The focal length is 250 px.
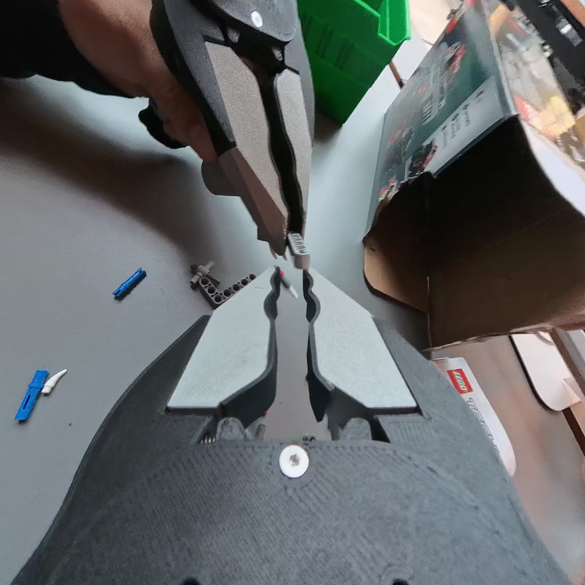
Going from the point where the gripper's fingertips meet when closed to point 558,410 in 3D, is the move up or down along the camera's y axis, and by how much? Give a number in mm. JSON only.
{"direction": "down", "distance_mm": 152}

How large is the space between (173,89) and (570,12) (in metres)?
1.979

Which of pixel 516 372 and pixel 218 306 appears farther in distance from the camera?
pixel 516 372

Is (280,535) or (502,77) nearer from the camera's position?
(280,535)

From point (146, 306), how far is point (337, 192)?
0.223 m

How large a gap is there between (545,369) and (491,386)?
104 mm

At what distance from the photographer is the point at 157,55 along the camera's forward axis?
123 millimetres

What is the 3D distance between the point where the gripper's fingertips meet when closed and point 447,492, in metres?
0.122

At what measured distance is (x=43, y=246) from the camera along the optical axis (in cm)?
15.6

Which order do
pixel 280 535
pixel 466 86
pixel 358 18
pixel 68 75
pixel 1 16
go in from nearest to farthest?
pixel 280 535 < pixel 1 16 < pixel 68 75 < pixel 466 86 < pixel 358 18

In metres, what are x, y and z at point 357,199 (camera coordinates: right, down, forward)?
(0.076, -0.109, 0.286)

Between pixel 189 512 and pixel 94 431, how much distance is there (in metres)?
0.135

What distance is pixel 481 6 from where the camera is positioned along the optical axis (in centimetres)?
22.8

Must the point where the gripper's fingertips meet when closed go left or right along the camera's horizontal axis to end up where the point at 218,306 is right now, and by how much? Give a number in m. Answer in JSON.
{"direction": "left", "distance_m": 0.053}

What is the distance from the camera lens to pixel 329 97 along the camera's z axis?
0.298 m

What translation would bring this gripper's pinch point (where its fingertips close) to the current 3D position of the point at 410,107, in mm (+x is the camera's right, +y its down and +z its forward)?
(139, -204, 136)

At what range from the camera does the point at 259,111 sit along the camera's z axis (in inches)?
4.98

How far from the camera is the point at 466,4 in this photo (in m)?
0.260

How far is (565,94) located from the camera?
1.408 m

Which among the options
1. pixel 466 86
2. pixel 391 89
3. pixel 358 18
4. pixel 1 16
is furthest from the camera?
pixel 391 89

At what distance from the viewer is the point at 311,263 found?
0.230m

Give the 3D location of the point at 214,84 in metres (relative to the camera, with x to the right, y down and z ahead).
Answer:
(-0.035, -0.092, 0.109)

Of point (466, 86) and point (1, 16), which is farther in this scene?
point (466, 86)

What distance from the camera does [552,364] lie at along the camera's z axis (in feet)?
1.003

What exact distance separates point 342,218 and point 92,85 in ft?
0.734

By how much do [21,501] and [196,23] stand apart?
23.1 cm

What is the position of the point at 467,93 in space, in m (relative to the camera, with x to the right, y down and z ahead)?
(0.137, -0.155, 0.192)
